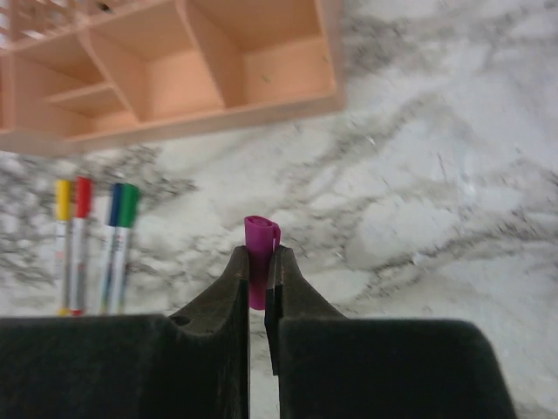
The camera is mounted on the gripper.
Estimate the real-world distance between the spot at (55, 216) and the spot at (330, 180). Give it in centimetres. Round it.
About 30 cm.
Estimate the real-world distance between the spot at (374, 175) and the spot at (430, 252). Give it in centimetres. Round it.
About 7 cm.
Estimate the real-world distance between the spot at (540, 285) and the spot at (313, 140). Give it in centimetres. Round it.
About 18 cm.
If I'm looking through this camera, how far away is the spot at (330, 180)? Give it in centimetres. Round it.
Depth: 26 cm.
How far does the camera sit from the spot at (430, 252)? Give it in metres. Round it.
Roughly 0.24 m from the viewpoint.
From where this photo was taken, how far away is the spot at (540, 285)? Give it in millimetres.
Looks like 216 mm.
